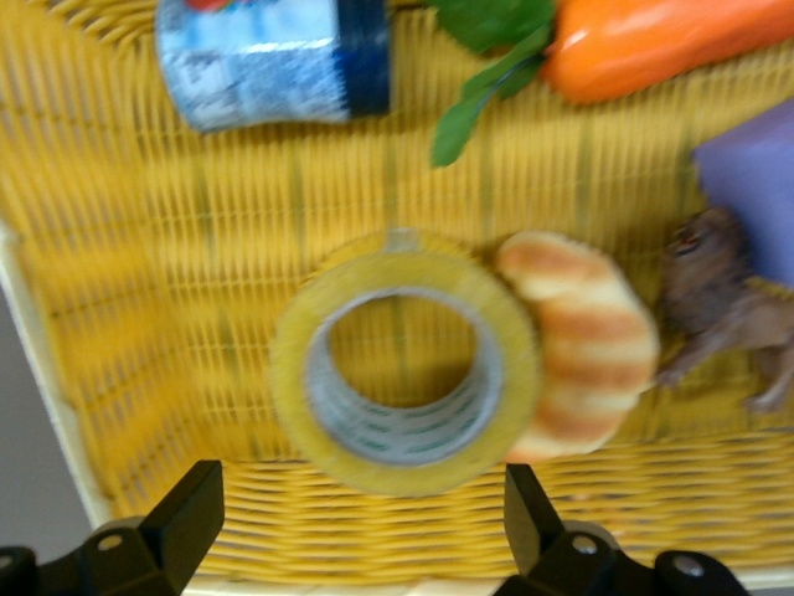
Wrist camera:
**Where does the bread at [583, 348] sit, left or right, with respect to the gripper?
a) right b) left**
a)

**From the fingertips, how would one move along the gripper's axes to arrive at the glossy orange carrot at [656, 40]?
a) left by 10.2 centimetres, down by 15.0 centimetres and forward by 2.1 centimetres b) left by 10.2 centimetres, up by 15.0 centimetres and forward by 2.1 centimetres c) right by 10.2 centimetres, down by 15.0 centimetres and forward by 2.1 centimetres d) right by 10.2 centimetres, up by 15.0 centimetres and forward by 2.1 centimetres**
d)

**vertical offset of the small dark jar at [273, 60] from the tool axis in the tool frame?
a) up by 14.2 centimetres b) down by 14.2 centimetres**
a)

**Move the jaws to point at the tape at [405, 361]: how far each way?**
Right by 1.4 centimetres and up by 1.8 centimetres.

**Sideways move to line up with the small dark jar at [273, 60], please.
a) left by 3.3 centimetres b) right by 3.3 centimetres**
a)

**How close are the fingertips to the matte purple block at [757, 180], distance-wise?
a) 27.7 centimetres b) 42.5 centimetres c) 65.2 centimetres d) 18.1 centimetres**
d)

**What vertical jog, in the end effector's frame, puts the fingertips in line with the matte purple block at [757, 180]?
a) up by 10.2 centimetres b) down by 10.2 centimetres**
a)

